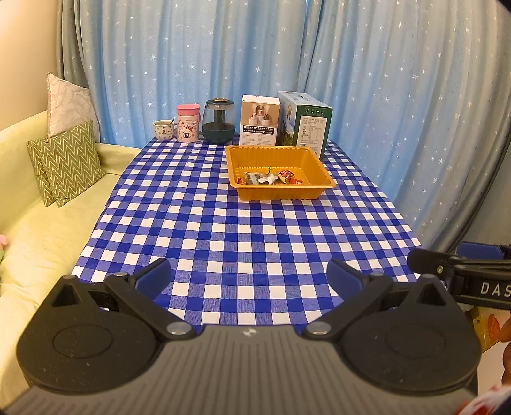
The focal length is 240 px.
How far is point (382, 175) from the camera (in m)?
1.111
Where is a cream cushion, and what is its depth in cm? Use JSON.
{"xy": [68, 107], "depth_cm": 99.4}
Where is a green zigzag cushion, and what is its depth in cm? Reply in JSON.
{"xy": [65, 161], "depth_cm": 98.0}
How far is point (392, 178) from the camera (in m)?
1.133
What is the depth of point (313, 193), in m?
0.613
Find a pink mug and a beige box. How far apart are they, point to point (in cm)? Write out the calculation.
Pink mug: pixel (187, 123), depth ≈ 84.3 cm
Beige box: pixel (259, 120), depth ≈ 80.2 cm
Offset in the image plane ≈ 26.7 cm
Depth offset = 84.3 - 80.2 = 4.1 cm
Straight-line distance = √(offset in the image plane² + depth offset²) = √(26.7² + 4.1²) = 27.0 cm
